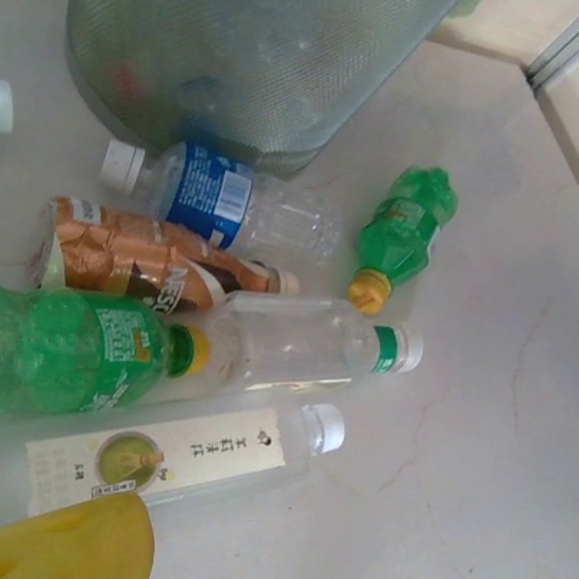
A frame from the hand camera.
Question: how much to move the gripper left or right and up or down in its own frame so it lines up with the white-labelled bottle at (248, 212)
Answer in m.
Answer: Left by 0.080 m and down by 0.029 m.

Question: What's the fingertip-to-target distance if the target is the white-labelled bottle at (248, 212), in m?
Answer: 0.302 m.

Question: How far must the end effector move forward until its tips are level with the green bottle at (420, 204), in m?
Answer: 0.389 m.

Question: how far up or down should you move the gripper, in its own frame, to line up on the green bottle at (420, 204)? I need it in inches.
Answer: Down by 2.0 in.

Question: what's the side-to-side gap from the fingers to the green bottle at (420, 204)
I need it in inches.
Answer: Right by 1.6 in.

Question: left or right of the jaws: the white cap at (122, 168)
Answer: Left.

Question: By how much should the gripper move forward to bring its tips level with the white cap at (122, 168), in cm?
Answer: 27.9 cm.

